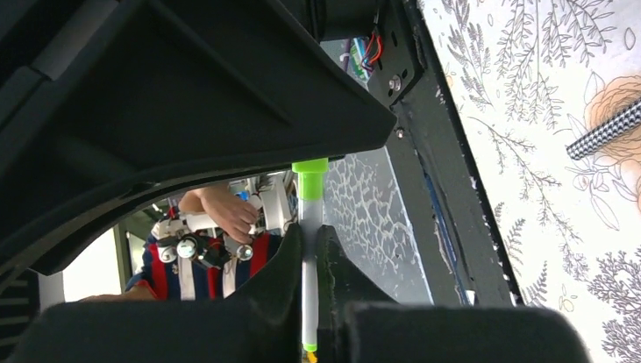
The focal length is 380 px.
[request] Camera-to-spot at <91, 74> range, in inches? Just the number.
[reply] 3.2
[request] Camera distance of the spot at <261, 17>, in inches? Just the number.
[reply] 4.2
[request] Could you check which is nearer to the camera, the spot at <501, 178> or the spot at <150, 8>?
[reply] spot at <150, 8>
[request] What distance is the spot at <74, 50> from the camera at, in inches? Just the number.
[reply] 3.5
[request] how far away is the spot at <282, 87> from the spot at <91, 74>
Answer in inches. Just the number.
[reply] 1.9
[request] Based on this photo, what's the distance between the spot at <261, 17> and the spot at <74, 50>, in inches? Just the number.
[reply] 1.9
[request] So how far away from us is the spot at <425, 243> in this picture, in inches? Just the number.
[reply] 14.9
